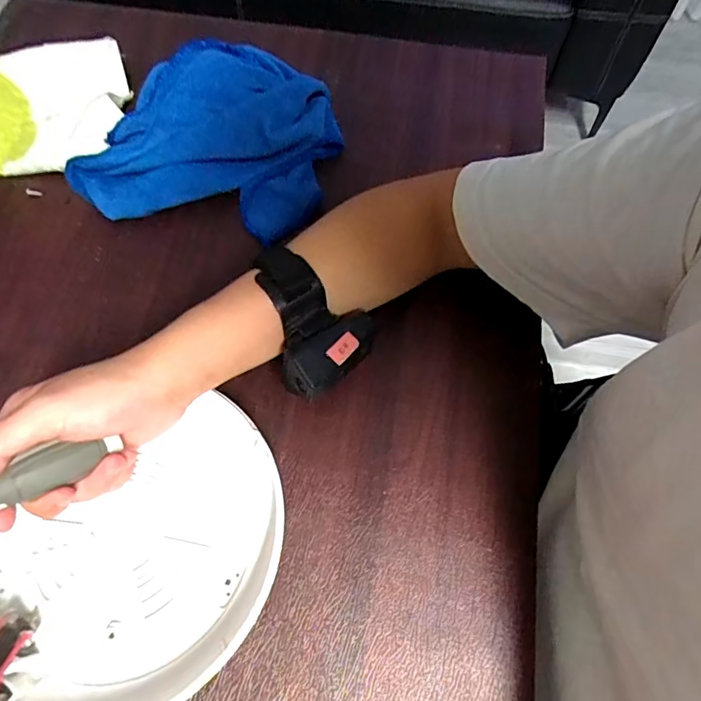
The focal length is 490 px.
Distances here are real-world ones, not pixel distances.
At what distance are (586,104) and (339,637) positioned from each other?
1755mm

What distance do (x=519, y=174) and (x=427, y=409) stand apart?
0.171 m

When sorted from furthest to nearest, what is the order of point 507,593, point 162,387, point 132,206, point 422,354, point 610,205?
point 132,206, point 422,354, point 507,593, point 162,387, point 610,205

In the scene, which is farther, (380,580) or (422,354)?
(422,354)

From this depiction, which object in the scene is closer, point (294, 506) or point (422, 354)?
point (294, 506)

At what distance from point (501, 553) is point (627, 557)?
0.303 feet

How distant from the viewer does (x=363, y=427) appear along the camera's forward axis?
35.7cm

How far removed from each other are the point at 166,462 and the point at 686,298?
31.3cm

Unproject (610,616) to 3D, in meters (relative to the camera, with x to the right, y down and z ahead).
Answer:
(0.137, 0.141, 0.259)

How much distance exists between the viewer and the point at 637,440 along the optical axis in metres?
0.238

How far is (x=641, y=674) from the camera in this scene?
22.7cm

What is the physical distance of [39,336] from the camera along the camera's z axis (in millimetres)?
386

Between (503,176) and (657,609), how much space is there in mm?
246

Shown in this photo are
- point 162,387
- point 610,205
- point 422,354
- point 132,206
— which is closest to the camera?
point 610,205

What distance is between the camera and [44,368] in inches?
14.82

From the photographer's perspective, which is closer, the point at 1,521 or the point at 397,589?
the point at 1,521

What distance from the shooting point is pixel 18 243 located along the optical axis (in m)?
0.424

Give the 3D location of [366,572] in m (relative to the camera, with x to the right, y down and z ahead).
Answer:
(0.010, 0.145, 0.320)

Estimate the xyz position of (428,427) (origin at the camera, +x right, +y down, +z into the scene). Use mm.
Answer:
(57, 56, 359)

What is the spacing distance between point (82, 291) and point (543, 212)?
35.3 centimetres

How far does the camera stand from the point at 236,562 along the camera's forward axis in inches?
12.59

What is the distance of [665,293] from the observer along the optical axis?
0.264m

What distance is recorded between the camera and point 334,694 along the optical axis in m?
0.294
